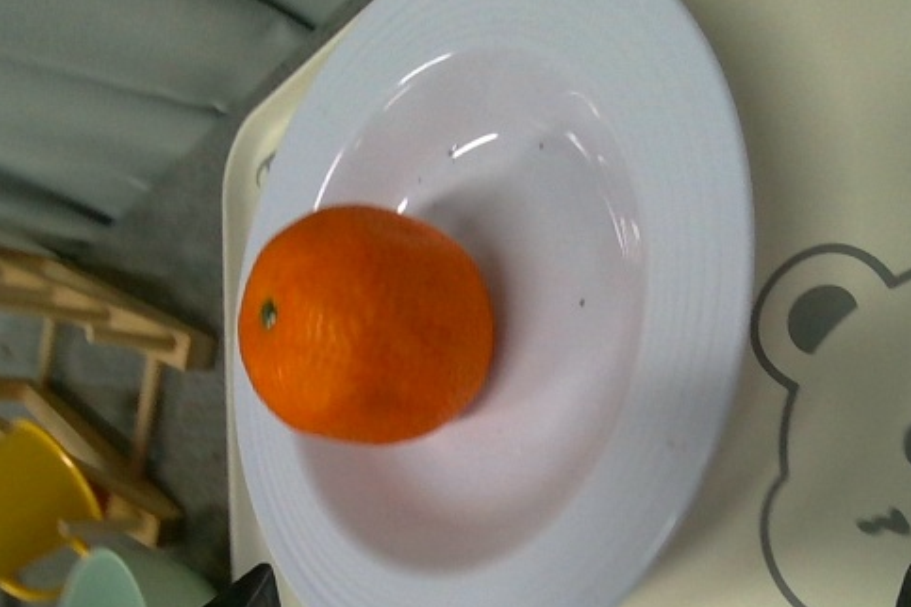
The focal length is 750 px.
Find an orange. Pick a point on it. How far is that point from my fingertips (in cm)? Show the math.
Where the fingertips would meet: pixel (569, 584), depth ≈ 10.0 cm
Orange: pixel (368, 325), depth ≈ 19.3 cm
Forward = object depth - fingertip depth = 19.3 - 10.0 = 9.3 cm
Right of the fingertips ≈ -4.4 cm
Down from the fingertips ≈ -4.6 cm
Distance = √(forward² + right² + down²) = √(9.3² + (-4.4)² + (-4.6)²) = 11.3 cm
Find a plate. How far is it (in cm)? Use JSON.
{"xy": [661, 238], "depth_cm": 17.7}
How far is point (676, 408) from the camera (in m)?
0.170
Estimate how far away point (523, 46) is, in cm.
21.7
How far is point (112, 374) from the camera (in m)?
0.506
